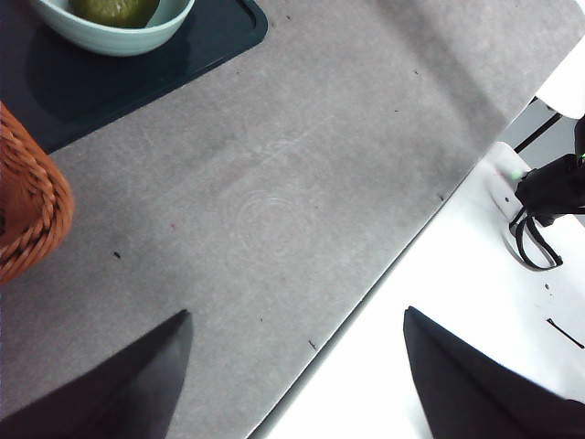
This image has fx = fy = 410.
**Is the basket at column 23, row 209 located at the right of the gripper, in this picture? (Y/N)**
N

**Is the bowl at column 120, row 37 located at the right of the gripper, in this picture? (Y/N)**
N

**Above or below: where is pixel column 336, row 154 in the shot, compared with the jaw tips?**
above

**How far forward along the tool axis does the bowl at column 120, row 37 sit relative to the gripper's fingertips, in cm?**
20.9

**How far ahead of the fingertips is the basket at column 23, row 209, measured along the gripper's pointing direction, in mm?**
121

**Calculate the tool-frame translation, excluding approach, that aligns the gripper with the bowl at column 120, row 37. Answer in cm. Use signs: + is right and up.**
[-12.5, 8.8]

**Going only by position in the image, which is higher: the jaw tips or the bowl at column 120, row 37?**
the bowl at column 120, row 37

